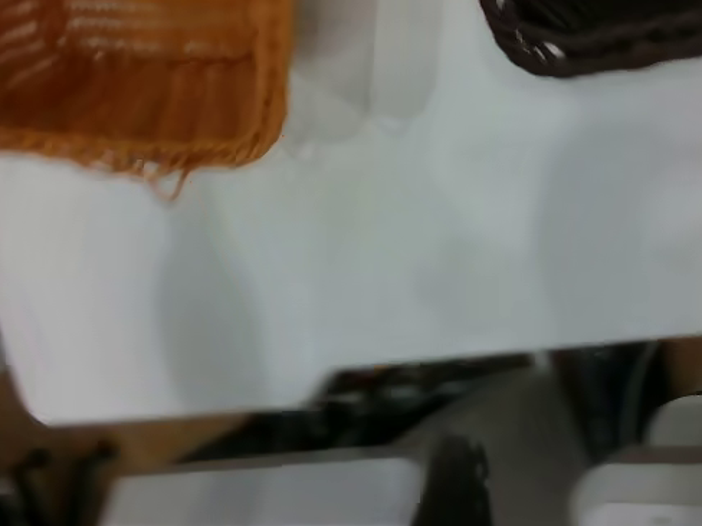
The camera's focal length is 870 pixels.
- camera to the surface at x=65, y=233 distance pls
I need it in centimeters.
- 79.3 centimetres
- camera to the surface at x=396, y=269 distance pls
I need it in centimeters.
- 53.9 centimetres
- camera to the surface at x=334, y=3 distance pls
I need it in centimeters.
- 51.8 centimetres
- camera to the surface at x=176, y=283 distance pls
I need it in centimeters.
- 70.0 centimetres
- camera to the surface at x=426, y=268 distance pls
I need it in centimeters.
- 52.3 centimetres
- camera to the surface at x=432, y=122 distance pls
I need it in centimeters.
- 49.2 centimetres
